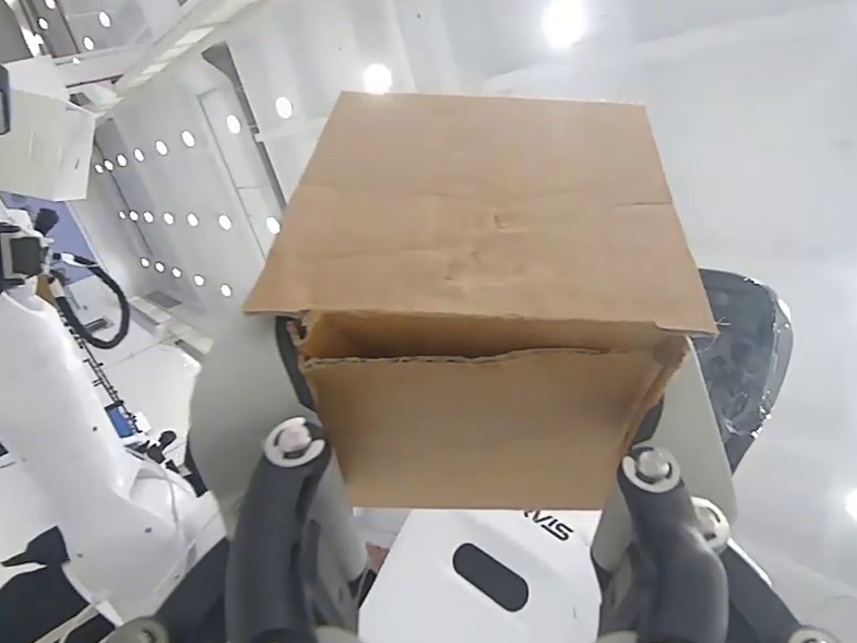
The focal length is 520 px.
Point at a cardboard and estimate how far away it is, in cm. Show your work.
Position in the image: (486, 270)
Edge pixels: (248, 298), (709, 306)
Size in the image = sqrt((709 - 248)^2 + (306 - 298)^2) = 461 px
True size: about 8.5 cm
Distance = focal length * true size / size in the image = 520 * 8.5 / 461 = 9.6 cm
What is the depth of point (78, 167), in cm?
112.6
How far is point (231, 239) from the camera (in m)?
7.348
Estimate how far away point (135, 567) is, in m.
0.495
